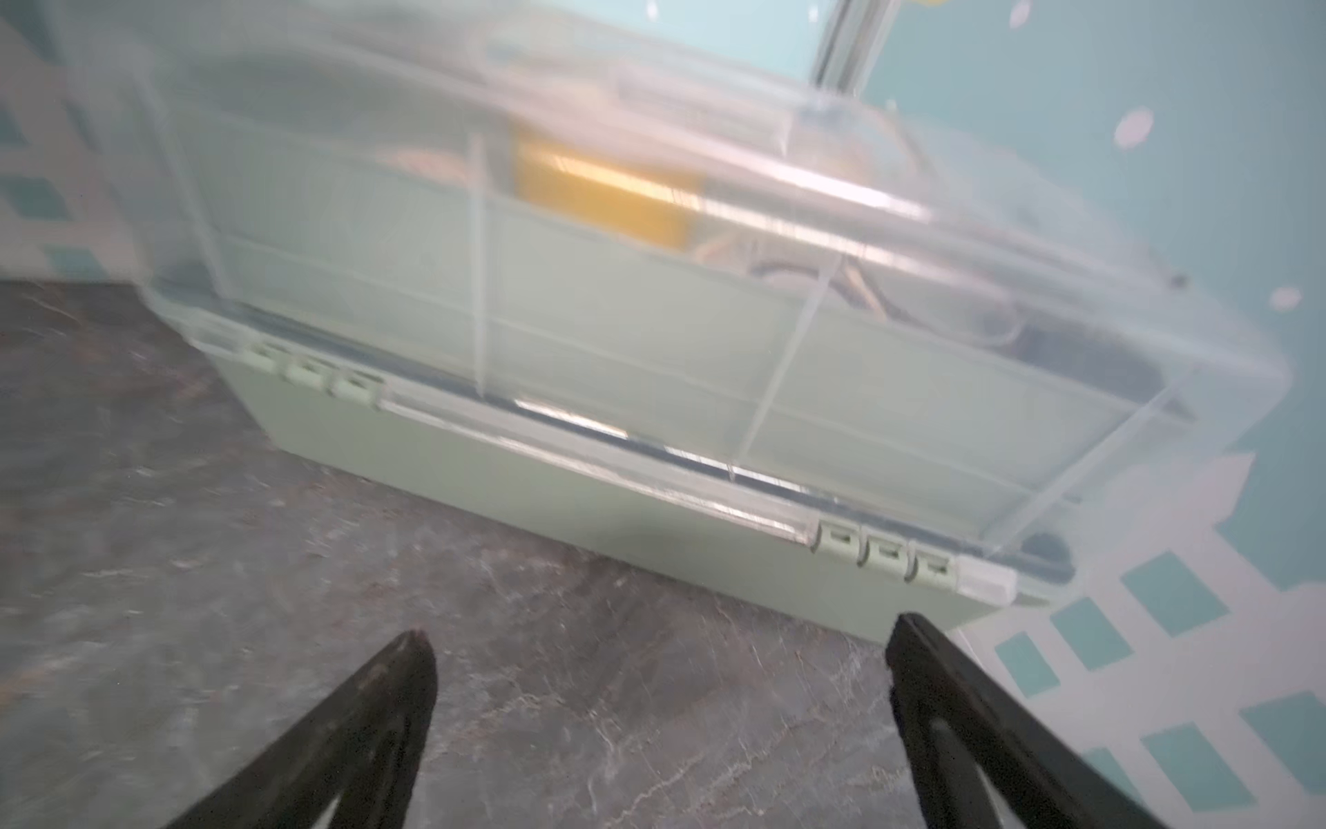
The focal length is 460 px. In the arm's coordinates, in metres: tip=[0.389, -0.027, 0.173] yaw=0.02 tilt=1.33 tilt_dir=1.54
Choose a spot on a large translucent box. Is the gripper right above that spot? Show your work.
Large translucent box: at (646, 288)
Spot straight below the gripper: (583, 826)
Gap right in the image ≈ -0.008 m (measured in the arm's xy plane; from this camera angle, the point appears right of the landing spot)
Gap up in the image ≈ 0.109 m
Image right, in the arm's axes = (cos(yaw), sin(yaw)) = (cos(0.02), sin(0.02)) = (1.000, 0.020)
Image up, in the arm's axes = (-sin(yaw), cos(yaw)) = (-0.020, 1.000)
Move = gap right × image right + gap up × image up = -0.008 × (1.000, 0.020) + 0.109 × (-0.020, 1.000) = (-0.010, 0.109) m
Goal = tip + move = (0.389, -0.027) + (-0.010, 0.109) = (0.379, 0.082) m
Length of the move = √((-0.010)² + 0.109²) = 0.109 m
Lined up (within 0.02 m)? 0.109 ≥ 0.02, so no
